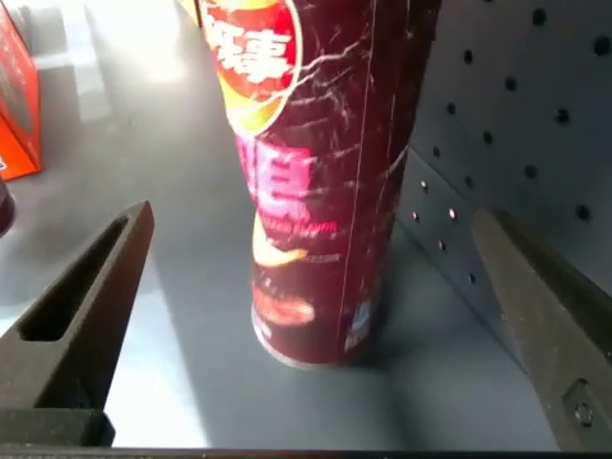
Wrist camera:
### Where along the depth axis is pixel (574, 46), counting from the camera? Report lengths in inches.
5.3

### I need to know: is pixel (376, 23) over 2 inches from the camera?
yes

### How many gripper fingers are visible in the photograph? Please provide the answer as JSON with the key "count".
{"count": 2}

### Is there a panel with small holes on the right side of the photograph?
Yes, a panel with small holes is visible on the right side.

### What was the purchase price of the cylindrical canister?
The price of the canister cannot be determined from the photograph.

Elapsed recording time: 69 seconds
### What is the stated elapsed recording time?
69 seconds

